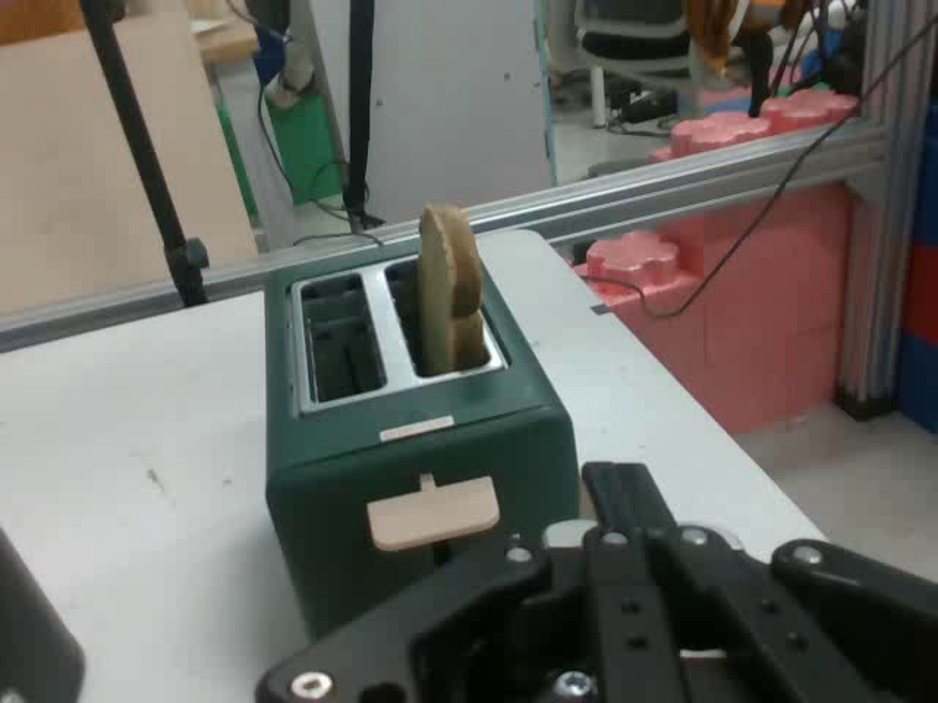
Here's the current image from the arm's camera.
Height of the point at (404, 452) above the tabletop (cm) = 15.5
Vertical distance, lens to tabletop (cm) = 36.0
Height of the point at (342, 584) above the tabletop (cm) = 10.0
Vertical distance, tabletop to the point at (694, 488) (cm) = 0.0
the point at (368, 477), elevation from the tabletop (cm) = 14.9
